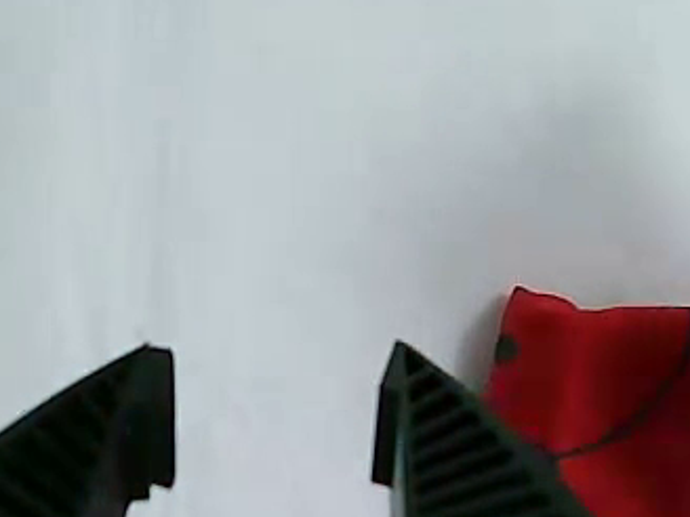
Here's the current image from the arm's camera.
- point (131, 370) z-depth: 12.4 centimetres.
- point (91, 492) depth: 10.1 centimetres.
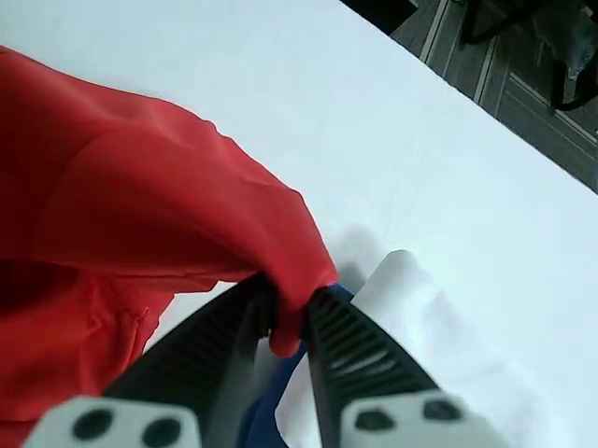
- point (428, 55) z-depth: 134.6 centimetres.
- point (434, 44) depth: 137.0 centimetres.
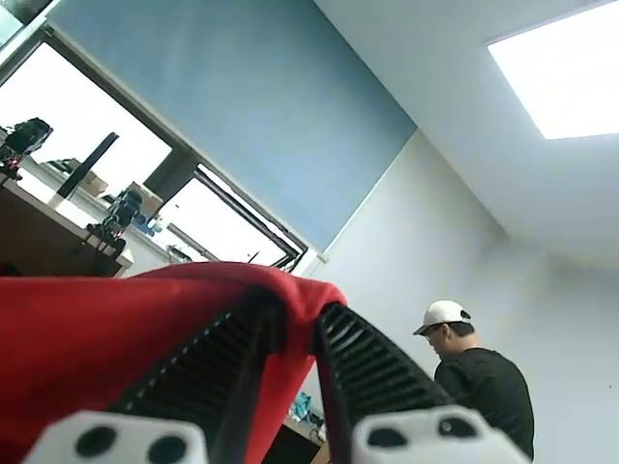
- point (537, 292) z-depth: 306.0 centimetres.
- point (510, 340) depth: 296.4 centimetres.
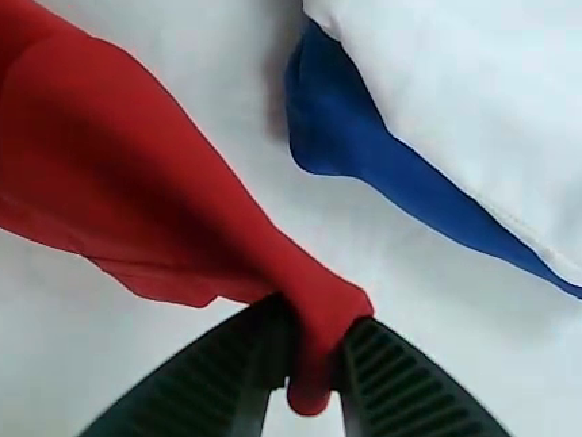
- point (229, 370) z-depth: 11.0 centimetres.
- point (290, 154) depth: 22.8 centimetres.
